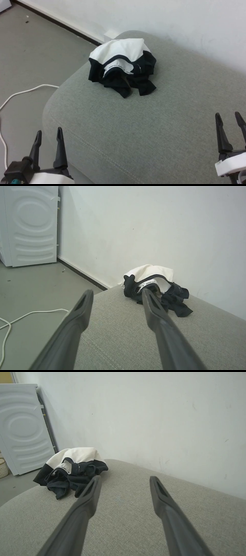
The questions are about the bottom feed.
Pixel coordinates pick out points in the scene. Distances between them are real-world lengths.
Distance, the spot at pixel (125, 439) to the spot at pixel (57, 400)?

Approximately 33.3 in.

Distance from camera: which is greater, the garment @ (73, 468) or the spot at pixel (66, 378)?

the spot at pixel (66, 378)

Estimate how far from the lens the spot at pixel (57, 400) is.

Its depth is about 44.6 in.

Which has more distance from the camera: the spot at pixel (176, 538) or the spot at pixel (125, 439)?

The spot at pixel (125, 439) is the farther one.

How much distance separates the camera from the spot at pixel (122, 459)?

Somewhere near 31.7 in.

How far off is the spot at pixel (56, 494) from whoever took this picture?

Around 15.2 in.

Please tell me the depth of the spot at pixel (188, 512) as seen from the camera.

Maybe 10.9 in.

